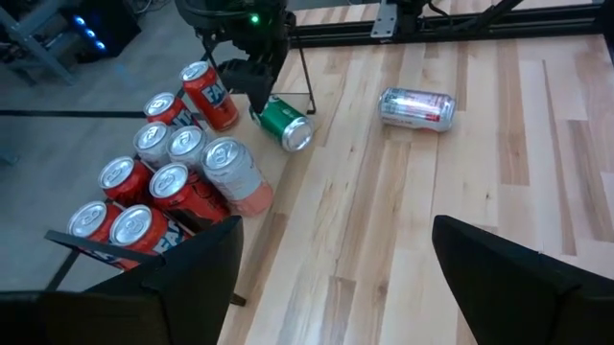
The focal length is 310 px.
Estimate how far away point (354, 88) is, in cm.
67.1
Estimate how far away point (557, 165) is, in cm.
46.5
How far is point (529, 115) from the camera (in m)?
0.527
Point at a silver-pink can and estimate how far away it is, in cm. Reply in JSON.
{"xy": [417, 107], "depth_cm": 52.4}
